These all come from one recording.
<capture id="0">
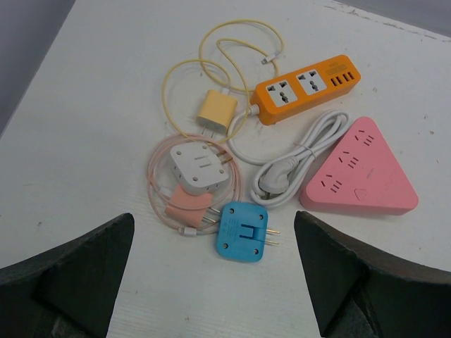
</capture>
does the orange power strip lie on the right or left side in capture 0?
Right
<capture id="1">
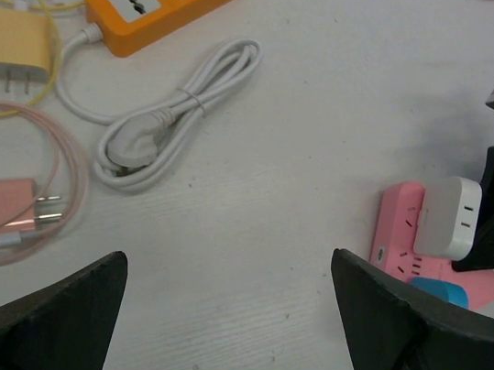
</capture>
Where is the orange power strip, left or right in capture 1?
Left
